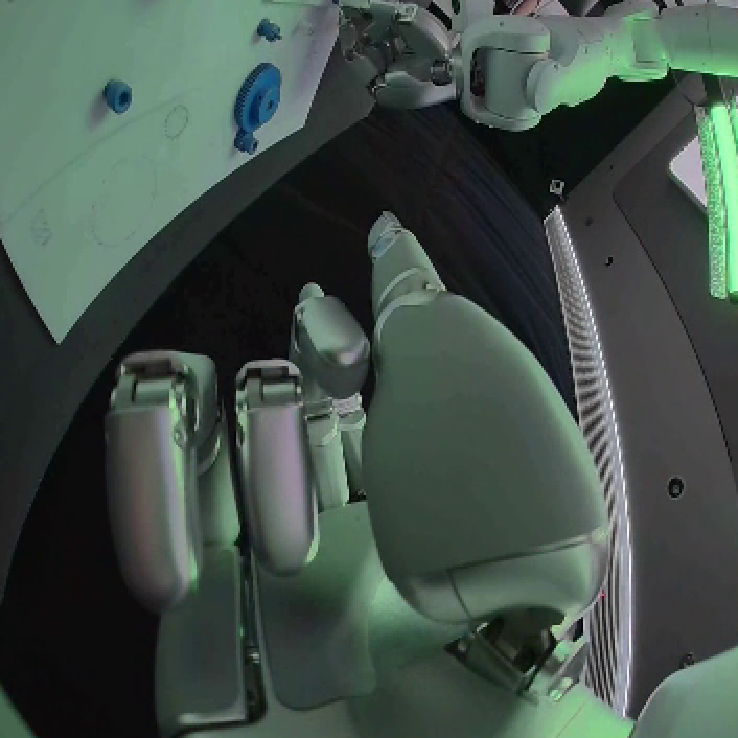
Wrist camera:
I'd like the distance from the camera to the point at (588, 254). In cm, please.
168.9 cm
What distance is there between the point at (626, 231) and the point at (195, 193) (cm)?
240.1 cm
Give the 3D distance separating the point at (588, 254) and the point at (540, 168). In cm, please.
95.9 cm
